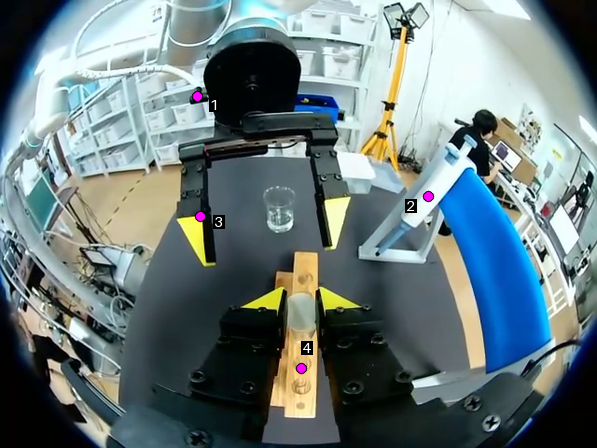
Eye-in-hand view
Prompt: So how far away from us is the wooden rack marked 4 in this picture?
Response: Judging by eye, the wooden rack marked 4 is 18.0 cm from the camera.

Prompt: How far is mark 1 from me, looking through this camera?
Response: Mark 1 lies at roughly 15.4 cm from the camera.

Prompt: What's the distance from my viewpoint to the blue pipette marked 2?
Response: From the viewpoint of this photo, the blue pipette marked 2 is 20.9 cm away.

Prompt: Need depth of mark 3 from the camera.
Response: Judging by eye, mark 3 is 12.3 cm from the camera.

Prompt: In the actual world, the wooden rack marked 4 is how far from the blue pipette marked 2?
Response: The straight-line distance between the wooden rack marked 4 and the blue pipette marked 2 is 26.0 cm.

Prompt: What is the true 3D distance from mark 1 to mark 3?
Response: distance from mark 1 to mark 3 is roughly 13.3 cm

